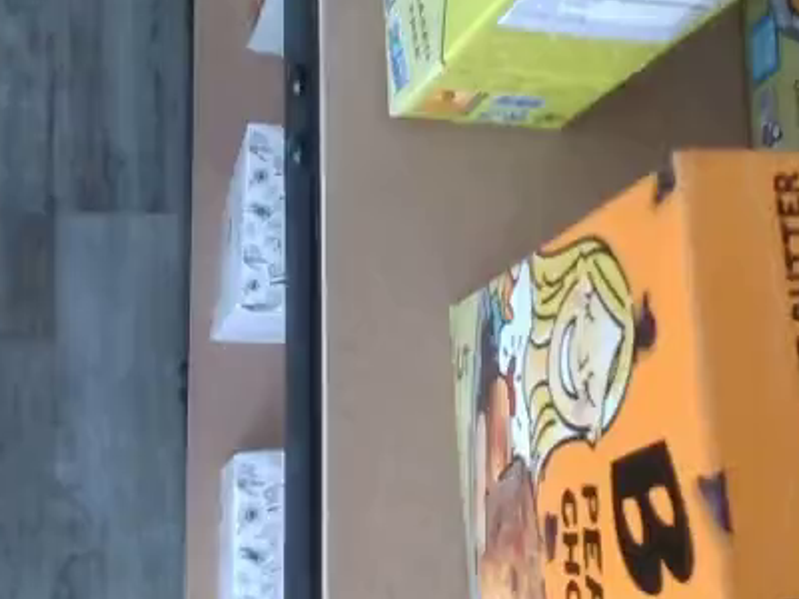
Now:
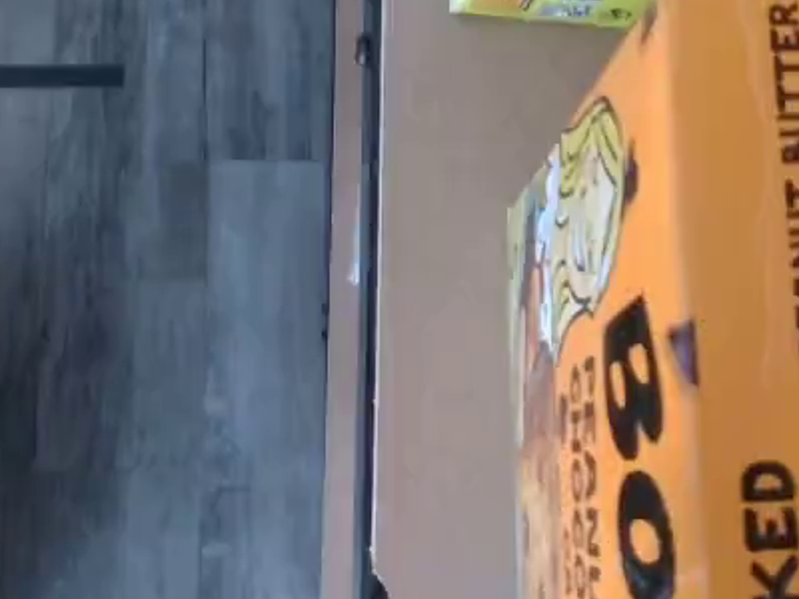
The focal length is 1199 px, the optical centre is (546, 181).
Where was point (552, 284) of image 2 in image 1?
[528, 401]
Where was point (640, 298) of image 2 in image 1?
[661, 443]
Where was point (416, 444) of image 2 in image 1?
[368, 547]
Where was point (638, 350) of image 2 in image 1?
[660, 492]
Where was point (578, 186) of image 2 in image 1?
[563, 313]
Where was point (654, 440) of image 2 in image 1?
[682, 580]
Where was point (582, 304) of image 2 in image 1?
[576, 431]
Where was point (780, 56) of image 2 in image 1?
[785, 222]
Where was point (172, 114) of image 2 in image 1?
[17, 166]
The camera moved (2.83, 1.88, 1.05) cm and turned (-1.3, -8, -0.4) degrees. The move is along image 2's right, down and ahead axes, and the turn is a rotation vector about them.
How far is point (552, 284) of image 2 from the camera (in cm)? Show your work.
Match in image 1: (528, 401)
Lens distortion: small
Without the rotation = (528, 401) rotated by (1.3, 8, 0.4) degrees = (694, 375)
Parallax in x = 694 - 552 = 142 px
Pixels from centre = 694 - 546 = 148 px
Depth = (focal length × move right - pixels from centre × move ahead) / parallax = (1199 × 2.83 - 148 × 1.05) / 142 = (3393.17 - 155.4) / 142 = 3237.77 / 142 = 22.8 cm
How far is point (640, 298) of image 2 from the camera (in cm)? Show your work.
Match in image 1: (661, 443)
Lens distortion: small
Without the rotation = (661, 443) rotated by (1.3, 8, 0.4) degrees = (831, 422)
Parallax in x = 831 - 640 = 191 px
Pixels from centre = 831 - 546 = 285 px
Depth = (focal length × move right - pixels from centre × move ahead) / parallax = (1199 × 2.83 - 285 × 1.05) / 191 = (3393.17 - 299.25) / 191 = 3093.92 / 191 = 16.2 cm
